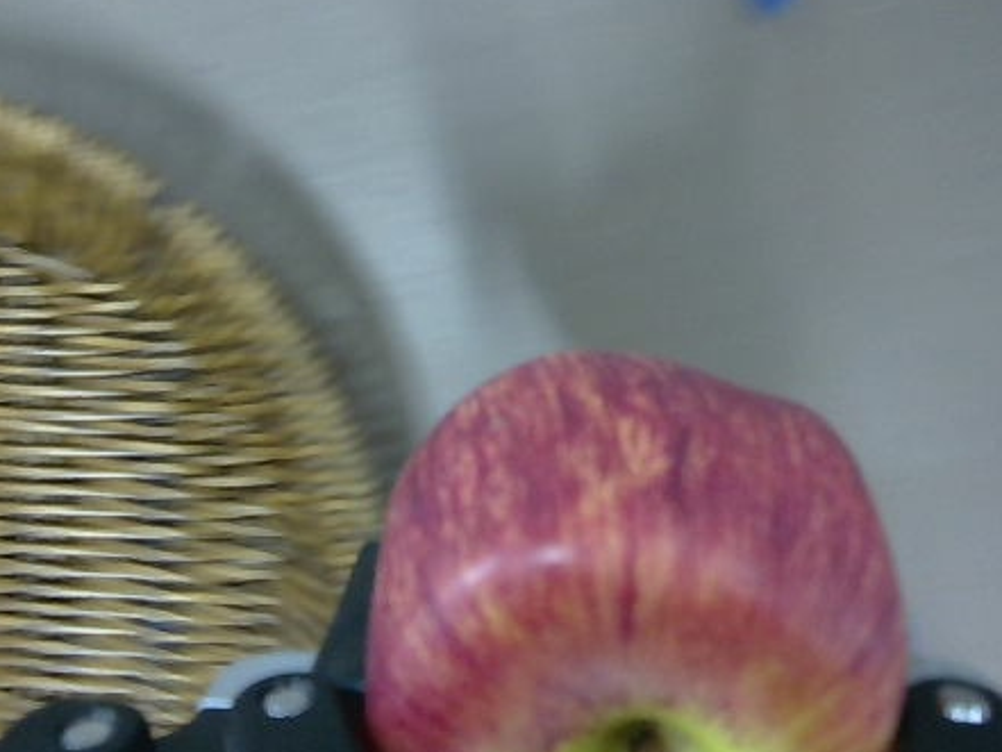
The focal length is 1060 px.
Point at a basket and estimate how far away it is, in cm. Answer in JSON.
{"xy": [51, 453], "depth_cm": 27.0}
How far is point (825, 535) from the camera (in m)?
0.106
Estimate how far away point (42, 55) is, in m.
0.257
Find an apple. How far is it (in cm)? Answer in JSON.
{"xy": [637, 605], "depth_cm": 10.0}
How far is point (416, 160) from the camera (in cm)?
25.6
